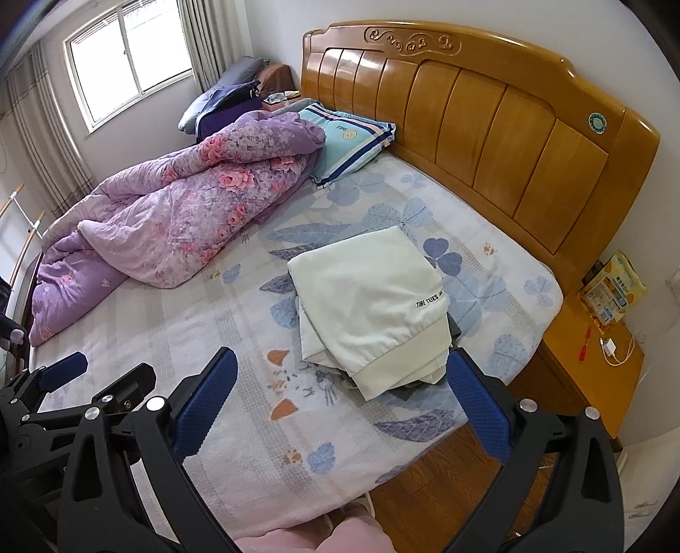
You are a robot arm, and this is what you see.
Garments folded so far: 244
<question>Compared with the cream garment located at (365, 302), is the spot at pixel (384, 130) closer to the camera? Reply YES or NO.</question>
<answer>NO</answer>
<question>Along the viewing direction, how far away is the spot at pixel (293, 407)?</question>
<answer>Approx. 53.5 centimeters</answer>
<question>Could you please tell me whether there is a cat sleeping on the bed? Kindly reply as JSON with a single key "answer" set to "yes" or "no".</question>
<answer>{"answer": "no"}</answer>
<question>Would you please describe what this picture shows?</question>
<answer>The picture shows a bedroom with a wooden-headboard bed holding a floral quilt, a pillow and a folded cream garment, with black gripper jaws with blue pads in the foreground.</answer>
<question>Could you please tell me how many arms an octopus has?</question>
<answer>An octopus has eight arms.</answer>
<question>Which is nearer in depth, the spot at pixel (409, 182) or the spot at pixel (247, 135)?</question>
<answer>The spot at pixel (247, 135)</answer>
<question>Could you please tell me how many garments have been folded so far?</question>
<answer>So far, 244 garments have been folded.</answer>
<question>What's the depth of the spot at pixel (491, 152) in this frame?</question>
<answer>Approx. 65.8 centimeters</answer>
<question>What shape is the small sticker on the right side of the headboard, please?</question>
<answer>The sticker is round.</answer>
